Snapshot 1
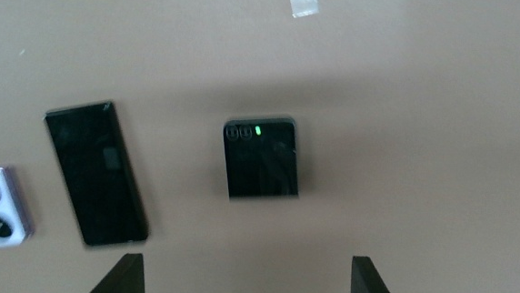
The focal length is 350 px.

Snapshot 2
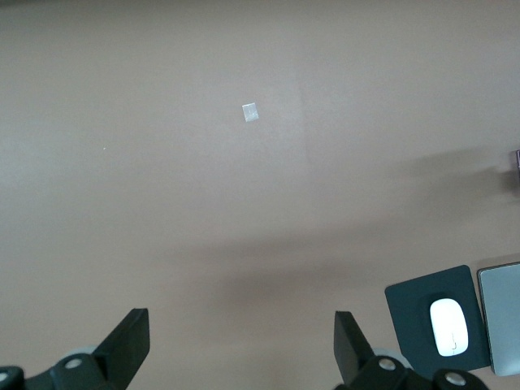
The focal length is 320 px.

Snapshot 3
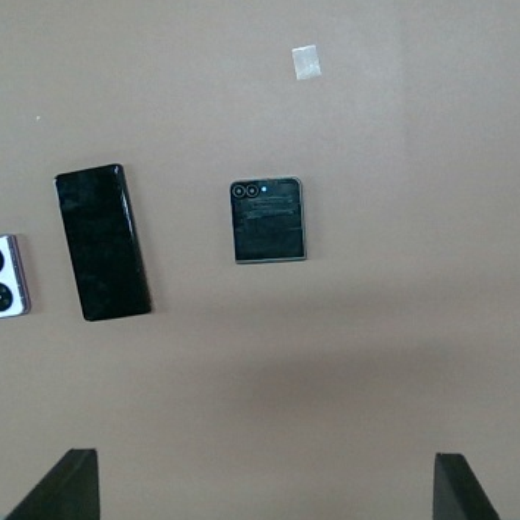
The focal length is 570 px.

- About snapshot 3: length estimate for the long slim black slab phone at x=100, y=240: 6 inches
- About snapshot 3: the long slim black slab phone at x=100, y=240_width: 3 inches
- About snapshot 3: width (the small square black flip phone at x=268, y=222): 3 inches
